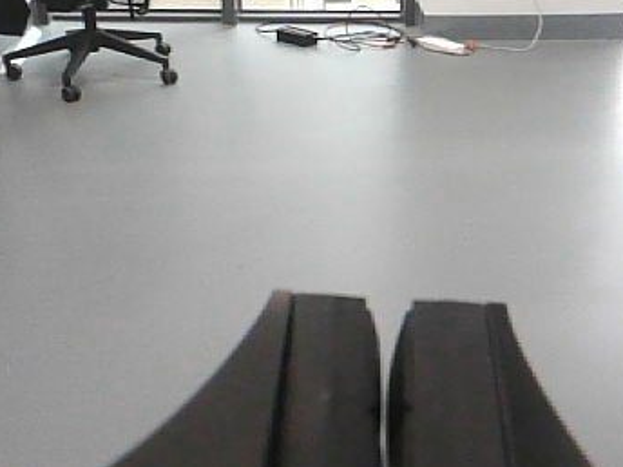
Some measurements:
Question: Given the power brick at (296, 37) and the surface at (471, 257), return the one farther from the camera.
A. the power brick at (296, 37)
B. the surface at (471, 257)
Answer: A. the power brick at (296, 37)

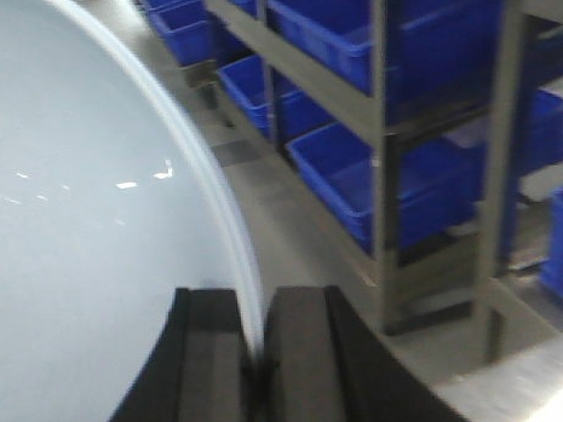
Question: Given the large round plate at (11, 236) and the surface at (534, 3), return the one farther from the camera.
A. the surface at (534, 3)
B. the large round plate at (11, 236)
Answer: A. the surface at (534, 3)

